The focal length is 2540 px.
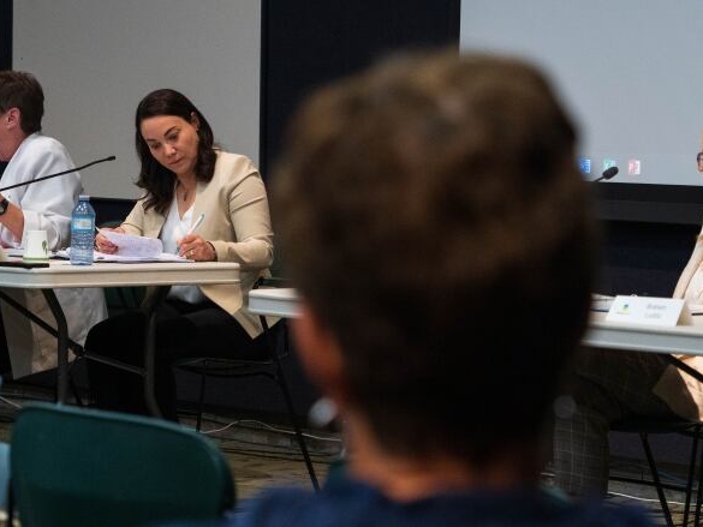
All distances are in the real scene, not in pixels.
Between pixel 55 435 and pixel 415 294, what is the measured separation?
5.53 ft

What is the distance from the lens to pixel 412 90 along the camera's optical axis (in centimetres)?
111

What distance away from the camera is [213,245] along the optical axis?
7353mm

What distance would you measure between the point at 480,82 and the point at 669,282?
24.7 ft

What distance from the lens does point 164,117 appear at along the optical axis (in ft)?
25.6

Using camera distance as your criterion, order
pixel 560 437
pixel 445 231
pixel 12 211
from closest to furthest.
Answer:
pixel 445 231, pixel 560 437, pixel 12 211

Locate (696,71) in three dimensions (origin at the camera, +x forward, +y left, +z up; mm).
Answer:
(8293, -1124, 627)

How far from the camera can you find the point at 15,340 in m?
8.05

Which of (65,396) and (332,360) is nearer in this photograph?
(332,360)

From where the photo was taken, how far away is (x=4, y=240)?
26.5ft

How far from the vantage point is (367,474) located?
3.95 ft

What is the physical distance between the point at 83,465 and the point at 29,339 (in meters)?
5.46

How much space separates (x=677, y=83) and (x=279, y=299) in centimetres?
304

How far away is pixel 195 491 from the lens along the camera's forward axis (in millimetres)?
2513

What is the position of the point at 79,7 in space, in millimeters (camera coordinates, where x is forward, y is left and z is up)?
(11445, 1221, 1151)

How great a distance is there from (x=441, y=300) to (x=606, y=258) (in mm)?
7780

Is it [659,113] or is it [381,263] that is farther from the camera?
[659,113]

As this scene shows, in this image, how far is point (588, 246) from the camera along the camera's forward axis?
1.13 metres

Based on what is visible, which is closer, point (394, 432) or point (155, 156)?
point (394, 432)

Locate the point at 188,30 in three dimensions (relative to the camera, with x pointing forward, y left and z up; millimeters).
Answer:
(10789, 693, 988)

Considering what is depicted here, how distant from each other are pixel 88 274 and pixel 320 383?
5.40m

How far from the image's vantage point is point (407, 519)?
1176 millimetres

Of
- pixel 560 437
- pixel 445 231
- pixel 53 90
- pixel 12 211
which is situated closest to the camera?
pixel 445 231
